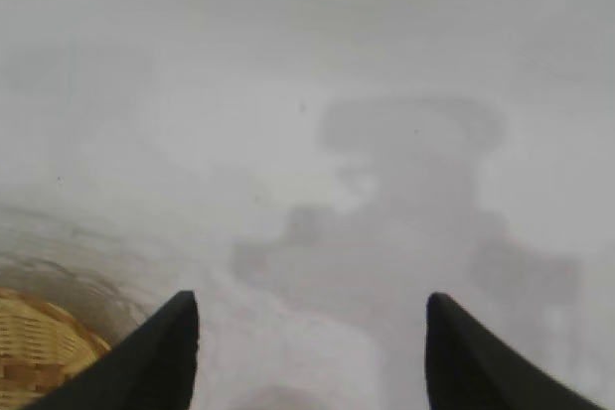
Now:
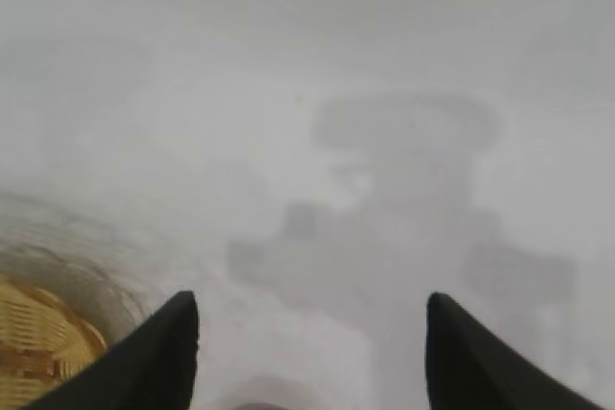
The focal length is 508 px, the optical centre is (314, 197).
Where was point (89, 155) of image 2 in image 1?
[95, 168]
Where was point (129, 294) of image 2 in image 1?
[138, 306]
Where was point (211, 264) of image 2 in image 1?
[217, 273]
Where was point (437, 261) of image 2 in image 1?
[444, 263]
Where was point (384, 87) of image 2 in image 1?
[383, 90]
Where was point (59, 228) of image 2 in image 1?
[66, 242]
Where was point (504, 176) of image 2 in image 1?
[509, 174]
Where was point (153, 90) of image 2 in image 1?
[155, 102]
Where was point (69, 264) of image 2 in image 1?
[77, 277]
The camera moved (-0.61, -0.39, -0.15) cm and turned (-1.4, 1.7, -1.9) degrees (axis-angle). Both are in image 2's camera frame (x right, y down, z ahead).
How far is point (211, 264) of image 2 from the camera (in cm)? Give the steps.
In image 1: (217, 273)
Lens distortion: small
With the camera's turn undone = (217, 273) rotated by (1.4, -1.7, 1.9) degrees = (199, 257)
Shift in x = 199 - 211 = -12 px
Pixels from centre = 199 - 314 = -115 px
Depth = (focal length * move right - pixels from centre * move ahead) / shift = (508 * (-0.61) - (-115) * (-0.15)) / (-12) = (-309.88 - 17.25) / (-12) = -327.13 / (-12) = 27.3 cm
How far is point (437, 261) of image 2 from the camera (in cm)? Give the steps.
In image 1: (444, 263)
Lens distortion: small
With the camera's turn undone = (444, 263) rotated by (1.4, -1.7, 1.9) degrees = (426, 254)
Shift in x = 426 - 437 = -11 px
Pixels from centre = 426 - 314 = 112 px
Depth = (focal length * move right - pixels from centre * move ahead) / shift = (508 * (-0.61) - 112 * (-0.15)) / (-11) = (-309.88 - (-16.8)) / (-11) = -293.08 / (-11) = 26.6 cm
